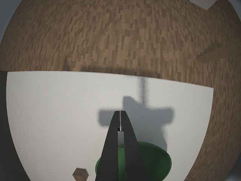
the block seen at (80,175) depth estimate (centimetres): 16
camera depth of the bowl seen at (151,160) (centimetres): 17
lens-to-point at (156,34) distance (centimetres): 108
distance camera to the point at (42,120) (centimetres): 19
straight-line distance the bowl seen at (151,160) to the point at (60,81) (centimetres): 27
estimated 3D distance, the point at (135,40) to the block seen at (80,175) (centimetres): 126
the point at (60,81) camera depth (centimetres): 19
